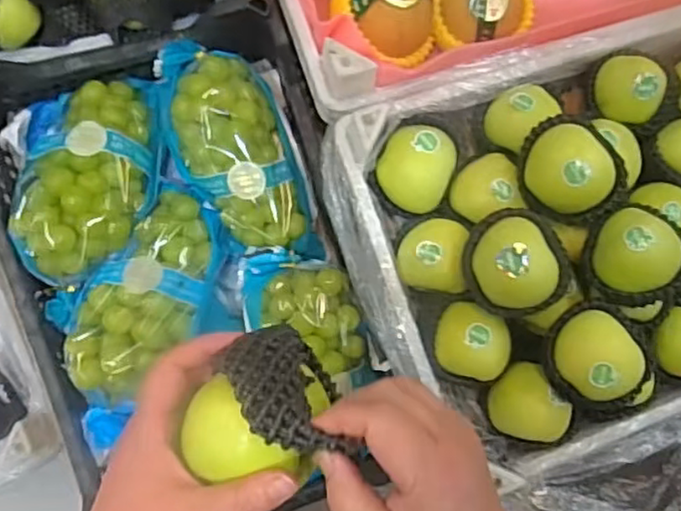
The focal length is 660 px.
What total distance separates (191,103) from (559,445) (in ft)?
1.684

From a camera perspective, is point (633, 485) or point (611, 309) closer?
point (611, 309)

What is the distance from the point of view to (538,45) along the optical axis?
66.2cm

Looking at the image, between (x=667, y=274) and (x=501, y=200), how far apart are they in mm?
166

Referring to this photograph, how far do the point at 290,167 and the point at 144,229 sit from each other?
0.544 feet

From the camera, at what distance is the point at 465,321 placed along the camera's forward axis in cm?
61.2

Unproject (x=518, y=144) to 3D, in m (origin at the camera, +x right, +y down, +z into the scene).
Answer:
(0.177, -0.107, 0.629)

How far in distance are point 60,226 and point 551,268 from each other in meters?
0.479

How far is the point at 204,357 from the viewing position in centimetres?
38.7

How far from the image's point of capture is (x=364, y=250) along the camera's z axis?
642 mm

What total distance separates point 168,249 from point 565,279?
41.1 centimetres

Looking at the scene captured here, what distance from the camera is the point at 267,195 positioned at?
72.9cm

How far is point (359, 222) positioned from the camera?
0.640m

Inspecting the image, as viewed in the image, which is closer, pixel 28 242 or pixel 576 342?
pixel 576 342

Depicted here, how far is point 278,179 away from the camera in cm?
72.9

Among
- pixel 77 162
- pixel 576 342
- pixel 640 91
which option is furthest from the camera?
pixel 77 162

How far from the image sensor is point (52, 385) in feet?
2.326

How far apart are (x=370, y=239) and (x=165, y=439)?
12.53 inches

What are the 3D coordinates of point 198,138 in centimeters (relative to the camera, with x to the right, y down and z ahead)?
(-14.2, -12.0, 72.3)

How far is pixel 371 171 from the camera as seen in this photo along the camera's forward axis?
2.126 ft

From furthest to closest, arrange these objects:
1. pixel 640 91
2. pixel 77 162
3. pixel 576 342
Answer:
pixel 77 162 > pixel 640 91 > pixel 576 342

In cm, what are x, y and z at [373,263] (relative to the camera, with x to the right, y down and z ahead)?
(3.6, 0.8, 63.8)
